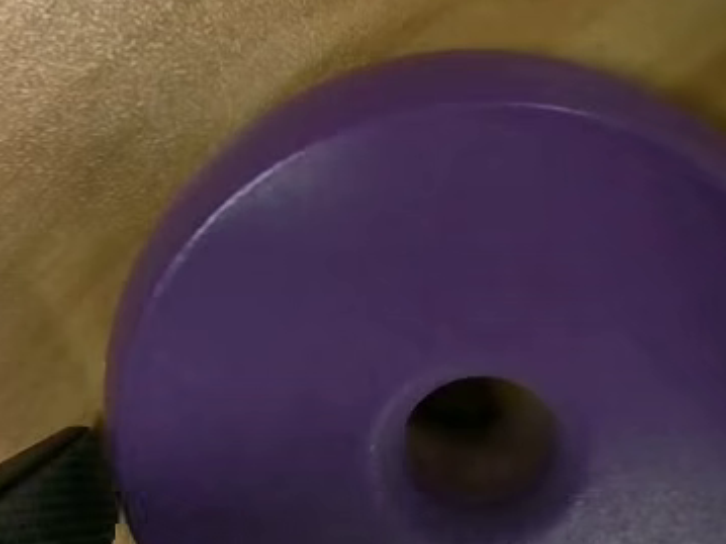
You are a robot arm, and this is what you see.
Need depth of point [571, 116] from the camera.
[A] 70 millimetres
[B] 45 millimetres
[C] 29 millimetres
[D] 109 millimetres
[A] 70 millimetres
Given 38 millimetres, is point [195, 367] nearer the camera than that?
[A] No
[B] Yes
[A] No
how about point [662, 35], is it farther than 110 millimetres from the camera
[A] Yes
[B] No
[B] No
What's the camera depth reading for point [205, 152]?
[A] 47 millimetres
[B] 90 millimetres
[B] 90 millimetres
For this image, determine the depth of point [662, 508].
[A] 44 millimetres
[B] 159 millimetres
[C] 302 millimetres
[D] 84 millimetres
[D] 84 millimetres
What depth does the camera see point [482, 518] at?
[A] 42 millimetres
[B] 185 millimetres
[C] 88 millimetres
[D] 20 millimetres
[C] 88 millimetres
